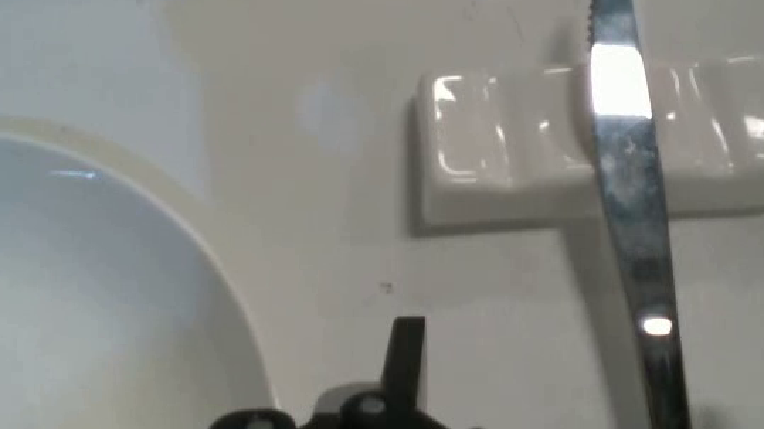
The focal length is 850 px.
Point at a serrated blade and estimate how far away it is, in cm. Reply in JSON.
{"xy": [631, 184], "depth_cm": 21.4}
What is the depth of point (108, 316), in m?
0.20
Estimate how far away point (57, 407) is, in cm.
19.9
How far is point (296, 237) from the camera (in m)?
0.22
